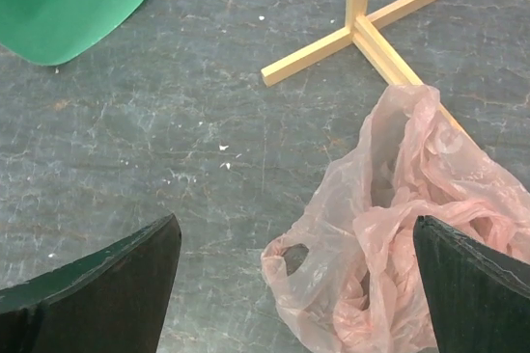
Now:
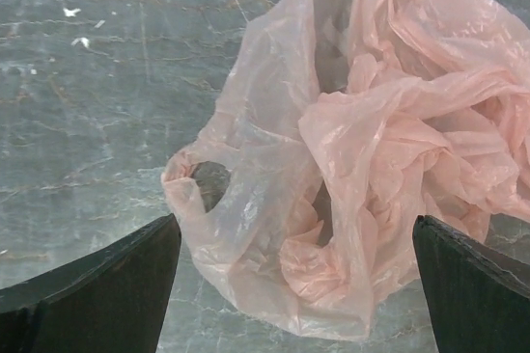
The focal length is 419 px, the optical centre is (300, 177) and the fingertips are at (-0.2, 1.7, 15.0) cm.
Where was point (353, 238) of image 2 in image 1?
[377, 289]
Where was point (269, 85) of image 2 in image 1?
[338, 200]
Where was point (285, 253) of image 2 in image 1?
[337, 310]
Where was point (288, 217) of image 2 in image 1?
[342, 287]
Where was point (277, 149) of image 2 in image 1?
[339, 238]
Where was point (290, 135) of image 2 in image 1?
[348, 231]
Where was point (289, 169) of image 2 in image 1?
[345, 252]
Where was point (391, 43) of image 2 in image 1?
[424, 181]
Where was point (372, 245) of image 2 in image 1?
[391, 302]
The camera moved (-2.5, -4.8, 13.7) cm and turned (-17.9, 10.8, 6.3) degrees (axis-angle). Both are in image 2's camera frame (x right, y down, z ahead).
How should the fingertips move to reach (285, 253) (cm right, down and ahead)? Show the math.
In image 1: (337, 310)
Lens distortion: small
With the camera's turn undone = (337, 310) rotated by (17.9, -10.8, -6.3) degrees = (264, 174)
Disparity in y = 174 - 253 = -79 px
Pixels from centre = 174 - 177 = -3 px
Depth = (focal length × move down - pixels from centre × move ahead) / disparity = (419 × (-4.8) - (-3) × 13.7) / (-79) = (-2011.2 - (-41.1)) / (-79) = -1970.1 / (-79) = 24.9 cm
Right of the camera = (x - centre x) × depth / focal length = (285 - 300) × 24.9 / 419 = -0.9 cm
Down from the camera = (y - centre y) × depth / focal length = (253 - 177) × 24.9 / 419 = 4.5 cm
Offset = (right, down, depth) - fingertips = (-0.9, 4.5, 24.9) - (-0.2, 1.7, 15.0) = (-0.7, 2.8, 9.9) cm
Between the fingers? no
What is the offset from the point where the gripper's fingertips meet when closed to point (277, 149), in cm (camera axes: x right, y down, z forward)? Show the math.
In image 1: (339, 238)
Lens distortion: small
With the camera's turn undone = (339, 238) rotated by (17.9, -10.8, -6.3) degrees = (258, 106)
Disparity in y = 106 - 149 = -43 px
Pixels from centre = 106 - 177 = -71 px
Depth = (focal length × move down - pixels from centre × move ahead) / disparity = (419 × (-4.8) - (-71) × 13.7) / (-43) = (-2011.2 - (-972.7)) / (-43) = -1038.5 / (-43) = 24.2 cm
Right of the camera = (x - centre x) × depth / focal length = (277 - 300) × 24.2 / 419 = -1.3 cm
Down from the camera = (y - centre y) × depth / focal length = (149 - 177) × 24.2 / 419 = -1.6 cm
Offset = (right, down, depth) - fingertips = (-1.3, -1.6, 24.2) - (-0.2, 1.7, 15.0) = (-1.1, -3.3, 9.2) cm
Between the fingers? no
